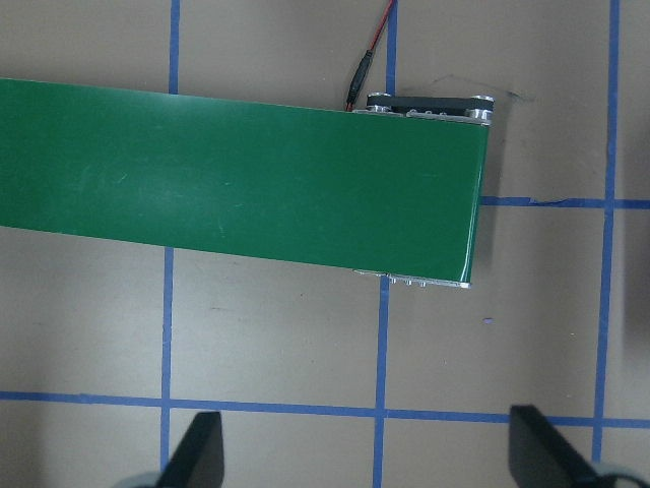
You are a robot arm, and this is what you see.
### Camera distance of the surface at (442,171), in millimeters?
That's 451 millimeters.

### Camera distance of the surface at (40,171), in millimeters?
That's 466 millimeters.

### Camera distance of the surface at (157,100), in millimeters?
That's 462 millimeters.

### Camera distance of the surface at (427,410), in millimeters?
That's 532 millimeters.

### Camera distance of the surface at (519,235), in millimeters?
That's 521 millimeters.

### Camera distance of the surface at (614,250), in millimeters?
That's 517 millimeters.

